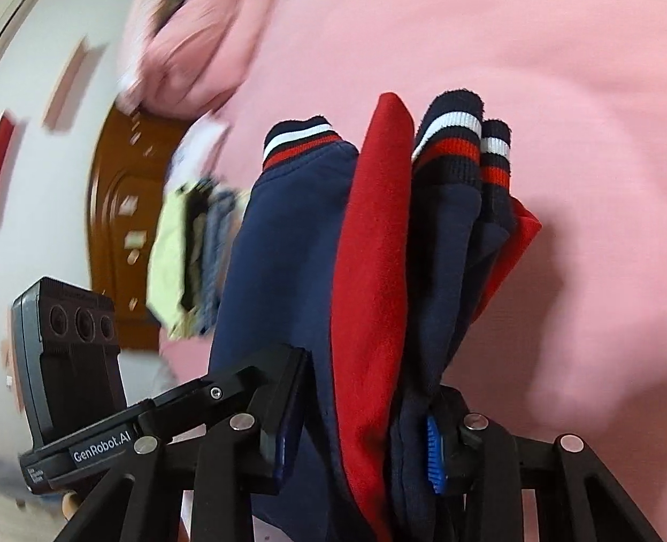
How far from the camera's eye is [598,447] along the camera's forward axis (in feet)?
0.530

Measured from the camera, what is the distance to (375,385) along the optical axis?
0.083 m

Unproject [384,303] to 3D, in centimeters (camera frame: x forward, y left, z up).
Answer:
(8.4, -1.3, -0.8)

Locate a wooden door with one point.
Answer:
(123,212)

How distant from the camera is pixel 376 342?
0.276 ft

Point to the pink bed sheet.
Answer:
(556, 73)

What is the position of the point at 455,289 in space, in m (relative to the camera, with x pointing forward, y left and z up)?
(0.086, -0.034, -0.005)

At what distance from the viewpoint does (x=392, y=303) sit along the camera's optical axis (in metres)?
0.084

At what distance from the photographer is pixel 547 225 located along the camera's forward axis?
0.749ft

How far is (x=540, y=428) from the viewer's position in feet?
0.676

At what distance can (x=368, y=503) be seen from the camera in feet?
0.268

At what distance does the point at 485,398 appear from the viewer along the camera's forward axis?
0.252 metres
